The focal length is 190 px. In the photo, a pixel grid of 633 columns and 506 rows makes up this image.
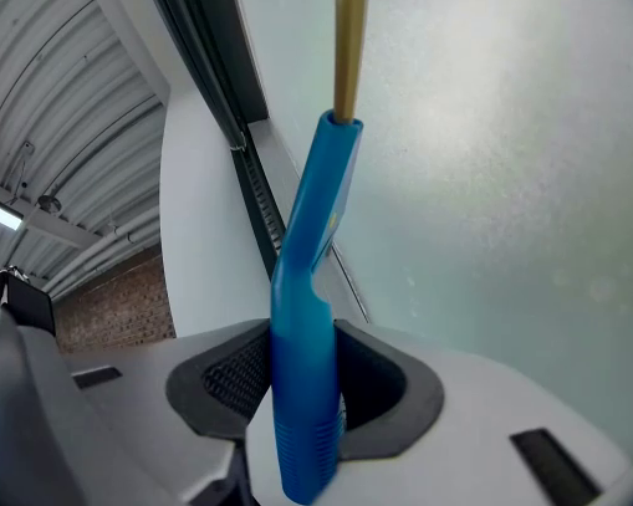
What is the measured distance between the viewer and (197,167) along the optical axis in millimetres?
408

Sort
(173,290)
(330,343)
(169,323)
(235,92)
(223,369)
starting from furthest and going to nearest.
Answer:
(169,323) → (173,290) → (235,92) → (330,343) → (223,369)

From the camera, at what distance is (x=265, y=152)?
0.313m

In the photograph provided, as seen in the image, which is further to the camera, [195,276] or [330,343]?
[195,276]

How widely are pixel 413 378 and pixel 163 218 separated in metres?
0.540

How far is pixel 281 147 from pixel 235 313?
1.058ft

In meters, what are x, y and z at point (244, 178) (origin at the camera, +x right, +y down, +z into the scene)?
(-0.146, -0.149, 0.344)

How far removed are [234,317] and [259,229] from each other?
6.73 inches

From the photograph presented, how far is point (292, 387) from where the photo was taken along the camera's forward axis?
0.240 feet

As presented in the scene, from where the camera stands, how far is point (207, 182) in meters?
0.395

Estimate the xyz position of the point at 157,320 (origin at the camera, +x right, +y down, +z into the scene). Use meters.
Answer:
(-1.421, 0.646, 1.358)

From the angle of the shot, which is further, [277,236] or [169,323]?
[169,323]

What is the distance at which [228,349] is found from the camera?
60mm

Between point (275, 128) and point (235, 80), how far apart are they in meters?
0.120

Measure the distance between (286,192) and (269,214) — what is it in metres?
0.047

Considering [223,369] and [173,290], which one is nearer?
[223,369]

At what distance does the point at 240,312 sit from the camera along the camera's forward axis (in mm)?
328

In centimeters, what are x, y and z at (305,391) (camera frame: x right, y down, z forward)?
(-0.4, 5.9, 7.2)

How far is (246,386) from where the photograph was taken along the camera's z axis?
0.222 ft

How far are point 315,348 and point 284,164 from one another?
302mm

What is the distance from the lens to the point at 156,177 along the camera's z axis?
3.982 feet

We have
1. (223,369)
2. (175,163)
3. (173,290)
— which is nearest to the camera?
(223,369)

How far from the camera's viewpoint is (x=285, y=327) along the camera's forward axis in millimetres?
85
